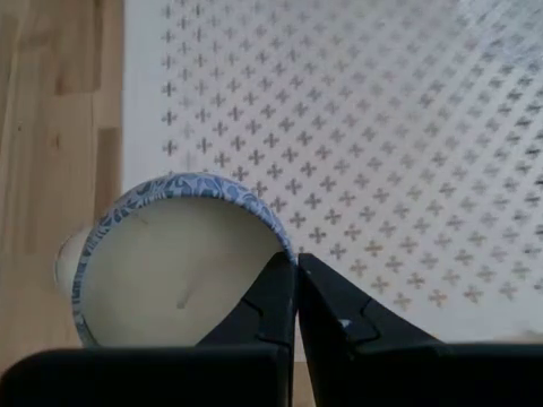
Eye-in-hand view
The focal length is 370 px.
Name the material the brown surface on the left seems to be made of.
Wood
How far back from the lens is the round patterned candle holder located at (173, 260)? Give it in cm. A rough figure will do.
12 centimetres
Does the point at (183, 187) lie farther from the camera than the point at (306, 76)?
no
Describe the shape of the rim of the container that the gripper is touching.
The rim is round.
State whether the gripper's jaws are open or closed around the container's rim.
Closed on the rim
